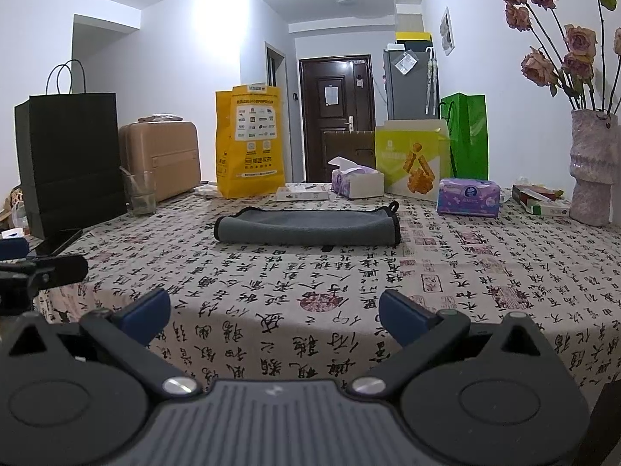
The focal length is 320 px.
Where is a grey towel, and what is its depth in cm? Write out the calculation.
Pixel: (252, 224)
Edge pixels: (214, 230), (399, 223)
Span in pixels = sqrt((399 - 214)**2 + (230 - 223)**2) = 185 px
Real span ~ 28.8 cm
Depth = focal length * real span / span in pixels = 320 * 28.8 / 185 = 49.8 cm
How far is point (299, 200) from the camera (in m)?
0.803
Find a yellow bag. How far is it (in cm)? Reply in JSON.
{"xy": [249, 133], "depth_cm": 82.9}
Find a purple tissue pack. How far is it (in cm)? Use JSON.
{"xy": [468, 197], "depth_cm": 55.8}
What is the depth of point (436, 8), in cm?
228.3
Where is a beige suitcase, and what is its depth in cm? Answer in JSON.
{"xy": [163, 148], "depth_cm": 87.0}
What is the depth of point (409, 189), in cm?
76.4
